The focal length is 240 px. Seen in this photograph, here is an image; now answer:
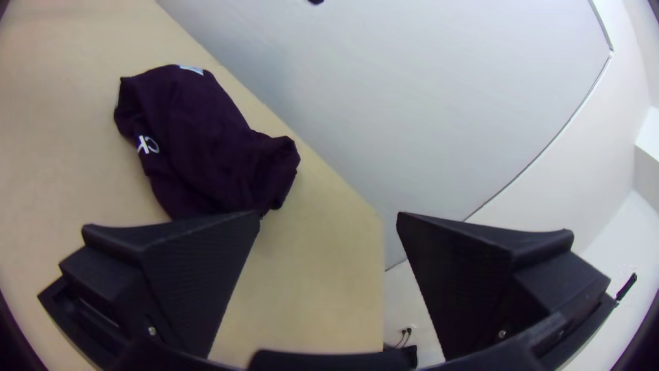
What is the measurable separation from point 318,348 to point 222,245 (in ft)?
0.843

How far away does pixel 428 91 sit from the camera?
0.601 m

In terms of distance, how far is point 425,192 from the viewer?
0.712 metres

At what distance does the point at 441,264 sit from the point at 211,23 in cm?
84.1

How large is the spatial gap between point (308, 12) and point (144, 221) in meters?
0.623

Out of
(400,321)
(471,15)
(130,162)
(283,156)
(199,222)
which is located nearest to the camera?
(199,222)

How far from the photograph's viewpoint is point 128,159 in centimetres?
20.9

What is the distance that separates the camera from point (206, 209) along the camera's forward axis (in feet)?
0.769

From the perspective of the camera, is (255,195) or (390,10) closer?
(255,195)

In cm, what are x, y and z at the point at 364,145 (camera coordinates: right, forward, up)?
(10.0, 68.9, 3.4)

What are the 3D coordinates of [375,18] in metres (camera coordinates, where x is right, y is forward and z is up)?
(0.123, 0.548, 0.375)

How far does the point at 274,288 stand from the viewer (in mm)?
253

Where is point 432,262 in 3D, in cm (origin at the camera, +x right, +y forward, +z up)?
(3.8, 7.6, -3.9)

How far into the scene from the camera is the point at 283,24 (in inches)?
23.27

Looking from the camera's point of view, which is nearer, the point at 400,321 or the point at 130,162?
the point at 130,162

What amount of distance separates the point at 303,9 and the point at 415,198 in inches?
26.45

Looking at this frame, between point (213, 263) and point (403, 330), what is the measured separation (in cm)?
146.6

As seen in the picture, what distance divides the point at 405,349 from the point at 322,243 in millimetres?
1448

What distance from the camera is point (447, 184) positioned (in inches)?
27.18

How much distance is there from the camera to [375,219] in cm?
58.3

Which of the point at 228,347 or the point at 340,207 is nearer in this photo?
the point at 228,347

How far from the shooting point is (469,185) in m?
0.678

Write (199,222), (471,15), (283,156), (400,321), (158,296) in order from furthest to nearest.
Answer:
(400,321) → (471,15) → (283,156) → (199,222) → (158,296)
